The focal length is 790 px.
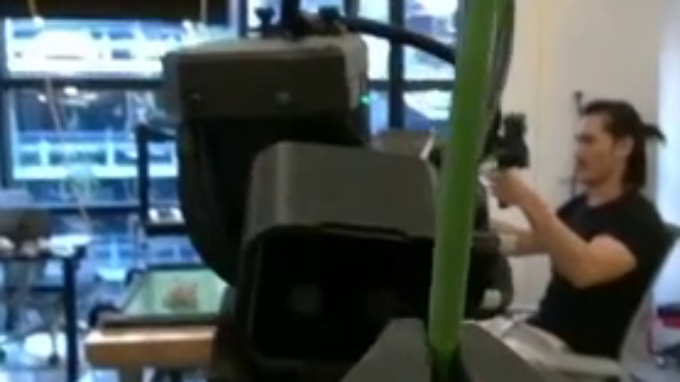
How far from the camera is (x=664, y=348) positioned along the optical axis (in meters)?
4.55

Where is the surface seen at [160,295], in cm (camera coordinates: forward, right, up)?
(240.0, -54.1, -31.6)

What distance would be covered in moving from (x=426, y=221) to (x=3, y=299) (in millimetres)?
4459

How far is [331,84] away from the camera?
242mm

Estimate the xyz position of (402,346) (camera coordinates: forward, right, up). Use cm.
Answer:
(9.6, 0.8, -1.9)

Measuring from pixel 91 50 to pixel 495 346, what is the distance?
4834mm

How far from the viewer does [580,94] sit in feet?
16.18

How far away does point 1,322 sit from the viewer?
428.8 centimetres

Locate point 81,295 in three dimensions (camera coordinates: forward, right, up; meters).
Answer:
(4.314, -1.395, -0.568)

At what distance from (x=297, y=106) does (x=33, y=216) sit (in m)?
4.39

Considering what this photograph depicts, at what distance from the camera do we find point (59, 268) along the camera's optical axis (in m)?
4.17

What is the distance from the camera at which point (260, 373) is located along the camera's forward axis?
199 millimetres

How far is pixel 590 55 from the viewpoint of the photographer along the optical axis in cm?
494.4

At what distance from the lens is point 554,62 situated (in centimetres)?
491.3

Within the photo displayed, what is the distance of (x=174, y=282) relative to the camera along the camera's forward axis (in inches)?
101.52

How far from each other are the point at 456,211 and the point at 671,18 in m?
5.29
